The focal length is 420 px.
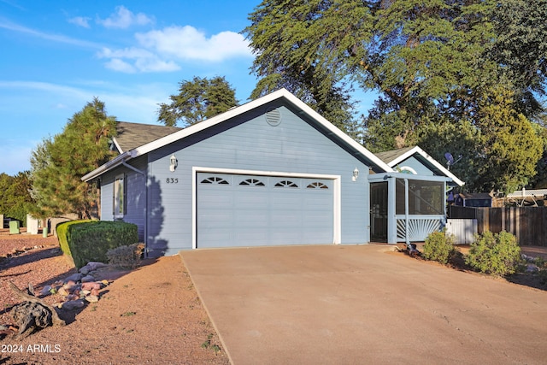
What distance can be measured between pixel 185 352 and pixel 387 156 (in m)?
15.0

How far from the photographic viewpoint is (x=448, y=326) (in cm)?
543

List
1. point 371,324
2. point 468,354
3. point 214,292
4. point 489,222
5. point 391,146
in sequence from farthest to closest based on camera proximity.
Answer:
point 391,146 > point 489,222 > point 214,292 > point 371,324 > point 468,354

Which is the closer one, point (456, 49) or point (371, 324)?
point (371, 324)

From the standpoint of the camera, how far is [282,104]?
13156mm

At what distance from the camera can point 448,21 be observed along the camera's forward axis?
26609mm

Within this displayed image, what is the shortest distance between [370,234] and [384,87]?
49.9 ft

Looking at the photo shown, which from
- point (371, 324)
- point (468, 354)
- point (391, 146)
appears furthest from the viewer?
point (391, 146)

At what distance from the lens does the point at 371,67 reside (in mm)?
28734

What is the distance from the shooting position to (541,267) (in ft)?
30.2

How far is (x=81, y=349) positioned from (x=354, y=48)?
27119 mm

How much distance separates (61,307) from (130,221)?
22.7 ft

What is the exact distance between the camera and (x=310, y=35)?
27.7m

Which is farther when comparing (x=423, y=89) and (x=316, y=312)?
(x=423, y=89)

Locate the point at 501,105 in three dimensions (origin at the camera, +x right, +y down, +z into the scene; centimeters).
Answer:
(1337, -452, 2456)

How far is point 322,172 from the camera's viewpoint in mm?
13703

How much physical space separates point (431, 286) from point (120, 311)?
5435 millimetres

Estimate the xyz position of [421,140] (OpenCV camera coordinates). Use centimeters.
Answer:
(920, -260, 2597)

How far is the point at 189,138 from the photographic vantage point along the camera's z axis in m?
11.7

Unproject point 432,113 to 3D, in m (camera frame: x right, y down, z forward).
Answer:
(10.90, -4.73, 28.61)

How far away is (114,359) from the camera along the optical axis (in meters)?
4.23

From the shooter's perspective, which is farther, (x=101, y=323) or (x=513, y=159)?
(x=513, y=159)

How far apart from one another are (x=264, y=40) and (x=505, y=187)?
18.3 meters
